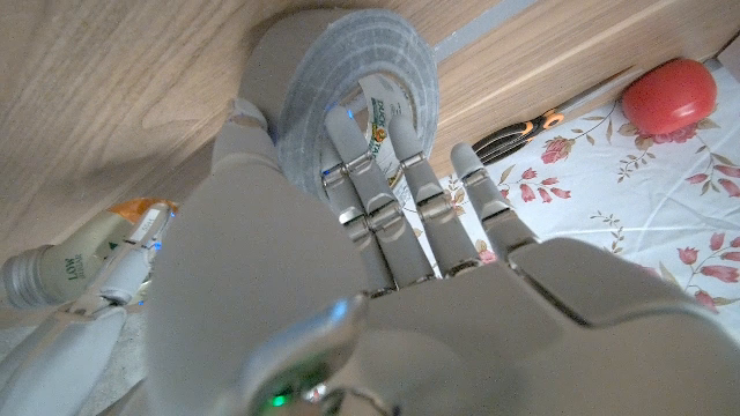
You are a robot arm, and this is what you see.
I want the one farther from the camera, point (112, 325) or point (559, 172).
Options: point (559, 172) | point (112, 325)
point (559, 172)
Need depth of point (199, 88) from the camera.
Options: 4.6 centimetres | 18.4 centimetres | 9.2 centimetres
18.4 centimetres
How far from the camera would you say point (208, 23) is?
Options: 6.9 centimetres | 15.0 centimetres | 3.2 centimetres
15.0 centimetres
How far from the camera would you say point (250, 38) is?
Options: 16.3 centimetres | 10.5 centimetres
16.3 centimetres
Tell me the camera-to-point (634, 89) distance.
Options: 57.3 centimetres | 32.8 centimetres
32.8 centimetres
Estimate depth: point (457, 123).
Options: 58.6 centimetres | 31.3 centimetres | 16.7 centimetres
31.3 centimetres
